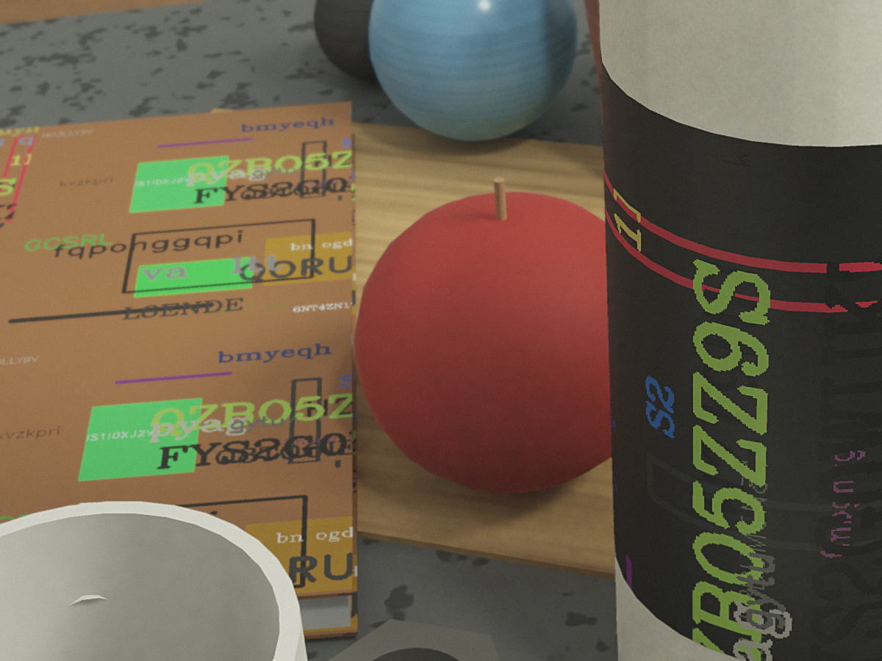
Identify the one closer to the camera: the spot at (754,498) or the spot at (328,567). the spot at (754,498)
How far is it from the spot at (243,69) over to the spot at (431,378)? around 28.3 cm
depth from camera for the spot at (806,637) around 35.8 cm
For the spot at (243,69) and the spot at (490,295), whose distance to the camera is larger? the spot at (243,69)
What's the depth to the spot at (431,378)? around 44.0 cm
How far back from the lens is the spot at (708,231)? around 31.8 cm
